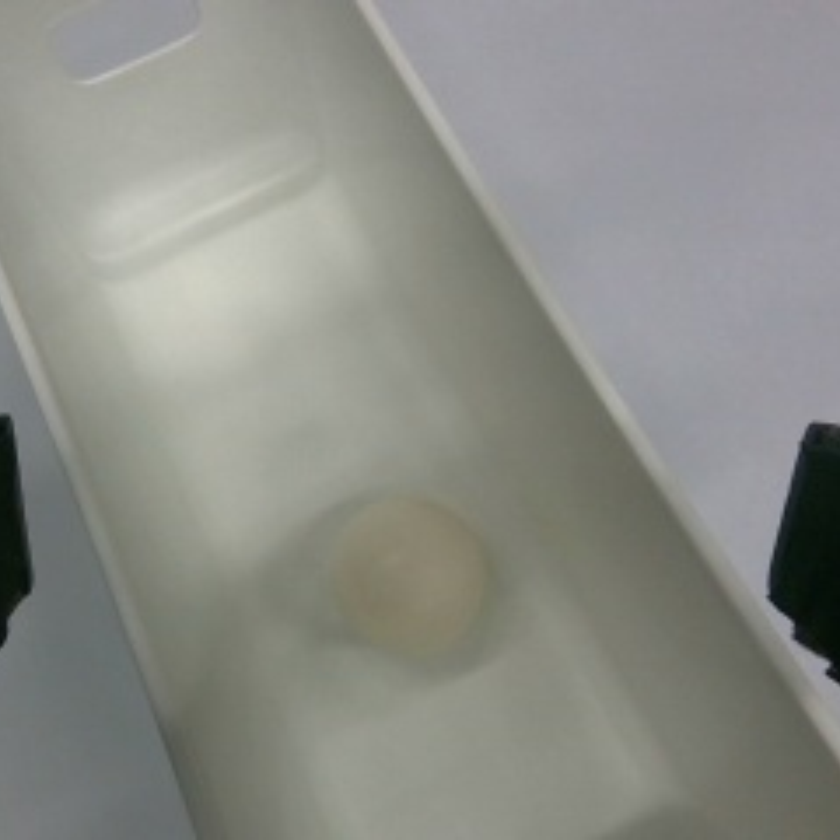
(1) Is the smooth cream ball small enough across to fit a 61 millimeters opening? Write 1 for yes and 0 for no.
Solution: 1
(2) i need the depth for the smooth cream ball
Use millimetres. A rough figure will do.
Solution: 218 millimeters
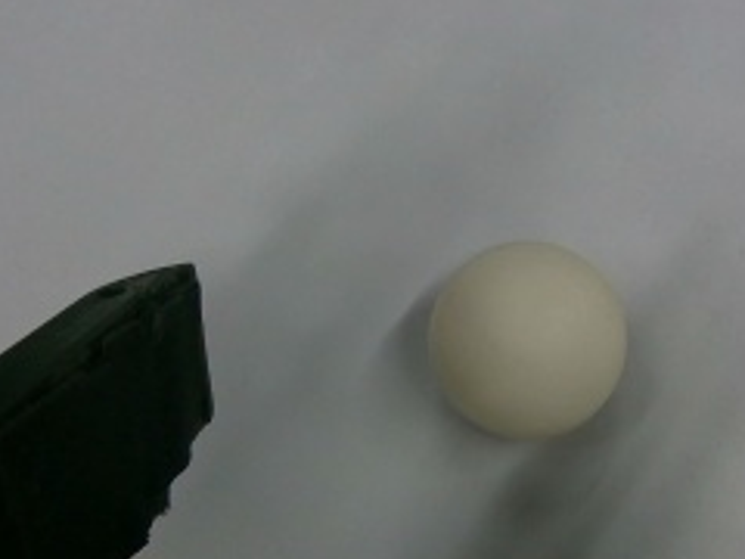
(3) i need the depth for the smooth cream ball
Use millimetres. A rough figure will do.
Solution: 123 millimeters
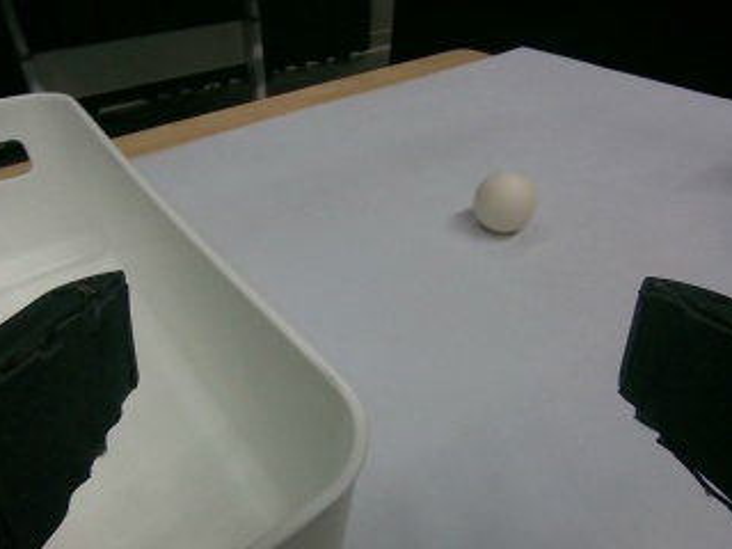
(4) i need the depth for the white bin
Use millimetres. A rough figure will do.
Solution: 199 millimeters
